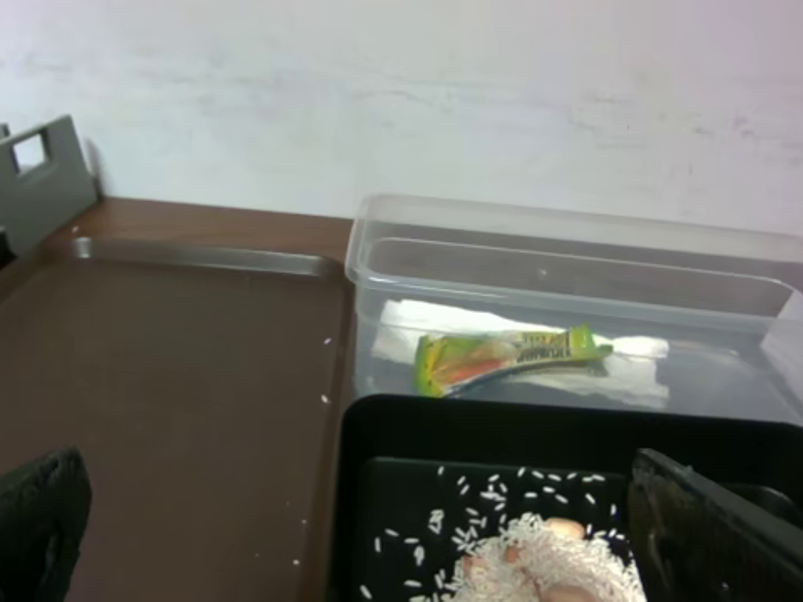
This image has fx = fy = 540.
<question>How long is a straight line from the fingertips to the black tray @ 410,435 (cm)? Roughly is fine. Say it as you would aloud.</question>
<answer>Twenty-two centimetres</answer>
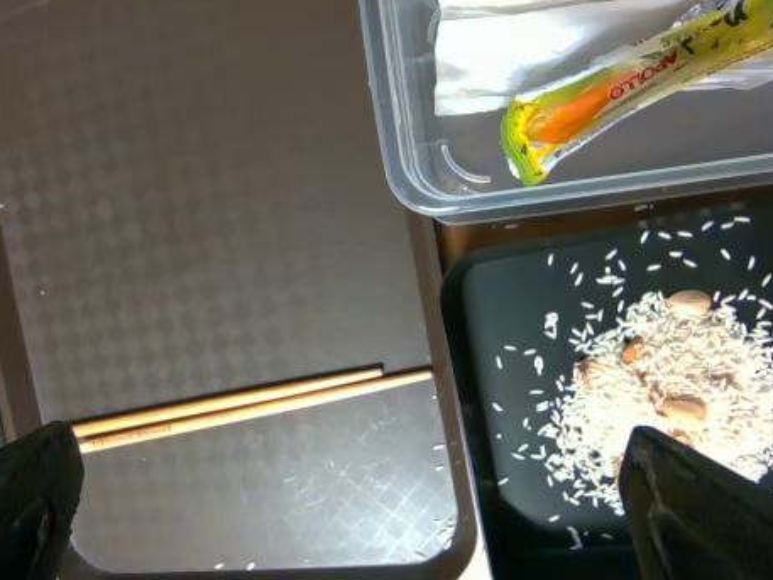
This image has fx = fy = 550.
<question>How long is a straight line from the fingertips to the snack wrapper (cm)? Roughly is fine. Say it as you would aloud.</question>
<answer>Twenty-six centimetres</answer>
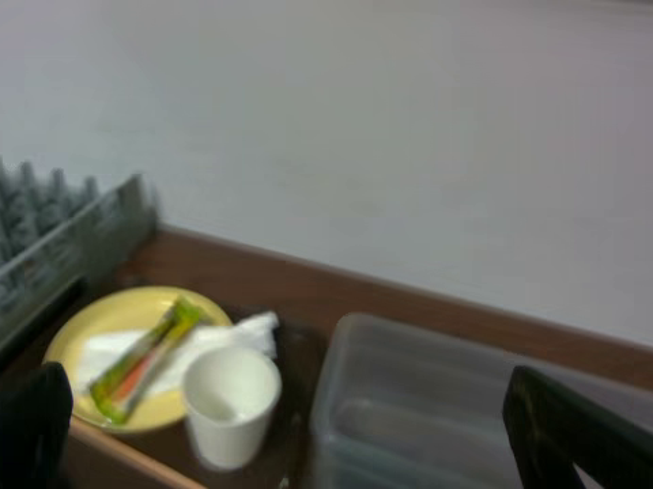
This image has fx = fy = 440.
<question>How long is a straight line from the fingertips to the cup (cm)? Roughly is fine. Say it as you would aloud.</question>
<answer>Thirty-one centimetres</answer>
